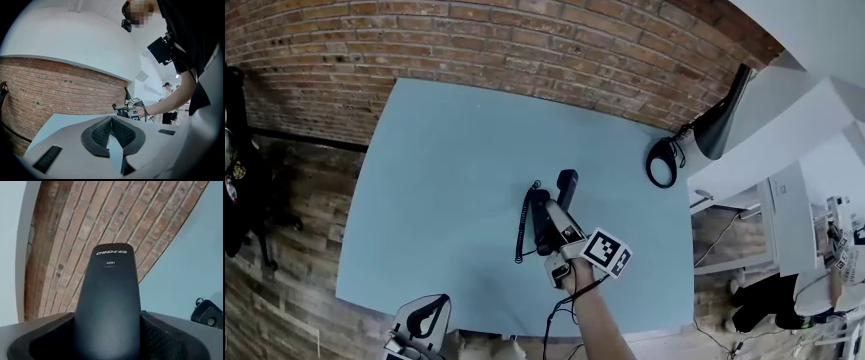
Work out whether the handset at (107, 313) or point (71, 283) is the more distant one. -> point (71, 283)
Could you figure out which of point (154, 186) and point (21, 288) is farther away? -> point (21, 288)
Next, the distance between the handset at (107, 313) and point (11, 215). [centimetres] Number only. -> 63.0
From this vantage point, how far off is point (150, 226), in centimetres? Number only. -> 49.8
